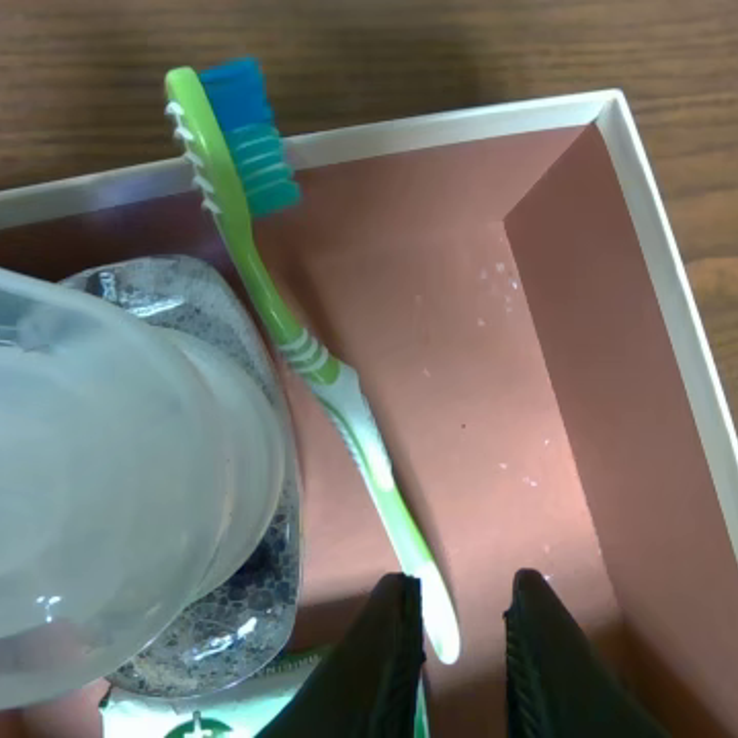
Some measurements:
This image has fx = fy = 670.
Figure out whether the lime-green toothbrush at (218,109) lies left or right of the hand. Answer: Left.
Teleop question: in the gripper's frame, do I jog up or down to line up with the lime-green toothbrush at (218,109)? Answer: Up.
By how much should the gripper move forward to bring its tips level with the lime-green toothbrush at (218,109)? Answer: 72 millimetres.
